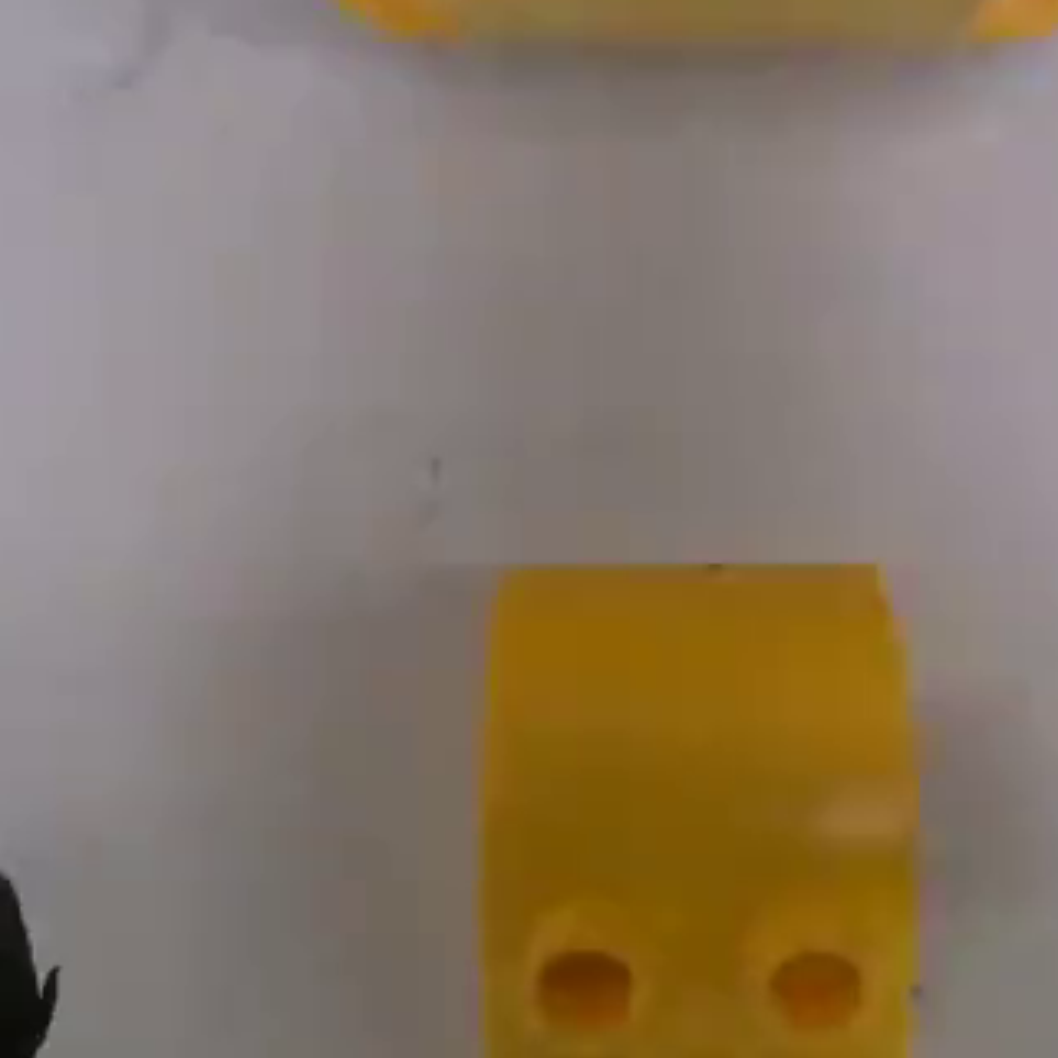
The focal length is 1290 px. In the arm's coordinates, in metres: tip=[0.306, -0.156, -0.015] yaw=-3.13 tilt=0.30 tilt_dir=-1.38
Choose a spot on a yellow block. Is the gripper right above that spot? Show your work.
Yellow block: pixel (697, 805)
Going straight down, the gripper lands at: (664, 937)
Offset right in the image ≈ 0.003 m
Offset up in the image ≈ 0.015 m
Image right, in the arm's axes = (cos(yaw), sin(yaw)) = (cos(-3.13), sin(-3.13)) = (-1.000, -0.012)
Image up, in the arm's axes = (-sin(yaw), cos(yaw)) = (0.012, -1.000)
Move = offset right · image right + offset up · image up = 0.003 · (-1.000, -0.012) + 0.015 · (0.012, -1.000) = (-0.003, -0.015) m
Goal = tip + move = (0.306, -0.156) + (-0.003, -0.015) = (0.303, -0.171) m
Length of the move = √((-0.003)² + (-0.015)²) = 0.015 m
Lined up (within 0.02 m)? 0.015 < 0.02, so yes
